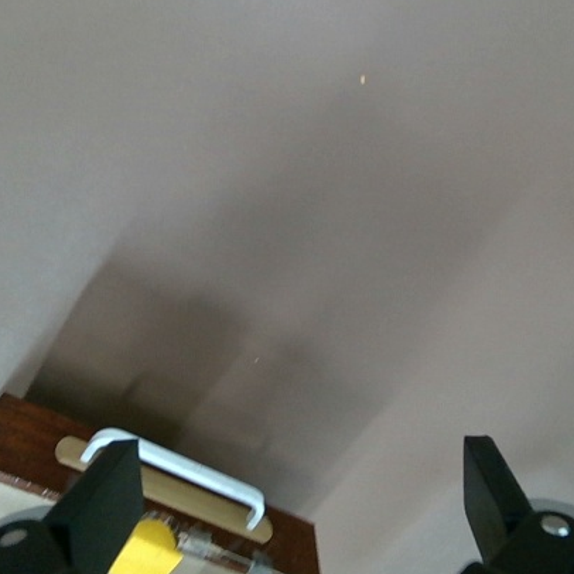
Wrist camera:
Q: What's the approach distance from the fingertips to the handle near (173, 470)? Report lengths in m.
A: 0.281 metres ahead.
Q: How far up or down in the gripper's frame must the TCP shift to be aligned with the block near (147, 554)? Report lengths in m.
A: It's 0.240 metres down.
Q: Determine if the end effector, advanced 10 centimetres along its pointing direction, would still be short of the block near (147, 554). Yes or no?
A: Yes
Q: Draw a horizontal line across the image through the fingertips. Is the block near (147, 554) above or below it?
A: The block near (147, 554) appears below the fingertips in the image.
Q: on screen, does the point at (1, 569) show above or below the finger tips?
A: The point at (1, 569) appears below the finger tips in the picture.
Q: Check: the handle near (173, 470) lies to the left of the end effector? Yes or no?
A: Yes
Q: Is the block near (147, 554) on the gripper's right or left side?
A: The block near (147, 554)? left.
